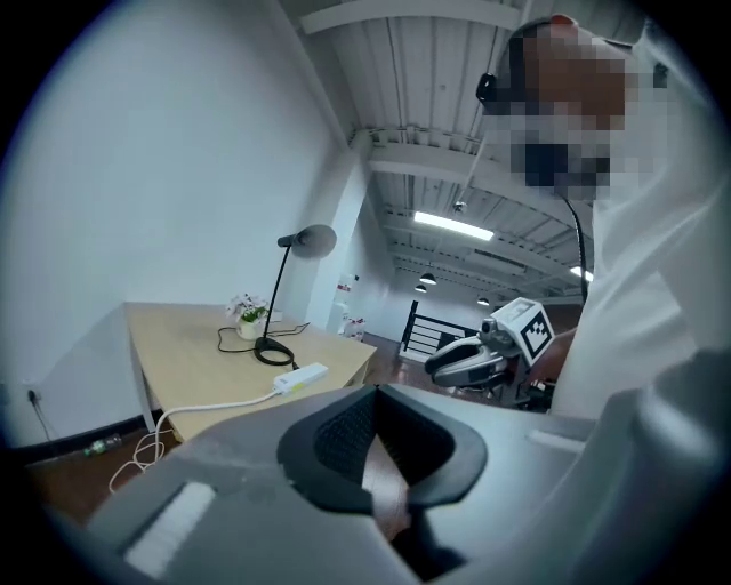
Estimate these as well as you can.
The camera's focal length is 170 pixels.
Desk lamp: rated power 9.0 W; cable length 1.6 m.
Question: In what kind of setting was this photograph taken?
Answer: It was taken in an indoor room with white walls and a high, beamed ceiling.

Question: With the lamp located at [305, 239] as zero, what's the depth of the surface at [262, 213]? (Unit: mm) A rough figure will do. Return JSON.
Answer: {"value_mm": 451}

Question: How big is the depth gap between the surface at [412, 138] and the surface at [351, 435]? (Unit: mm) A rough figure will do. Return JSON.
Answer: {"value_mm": 1405}

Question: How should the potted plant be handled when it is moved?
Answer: Hold the pot upright, avoiding the flowers.

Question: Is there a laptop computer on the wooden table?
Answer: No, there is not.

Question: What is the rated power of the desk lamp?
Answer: 9.0 W

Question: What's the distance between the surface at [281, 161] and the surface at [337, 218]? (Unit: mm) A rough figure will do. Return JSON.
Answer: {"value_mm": 651}

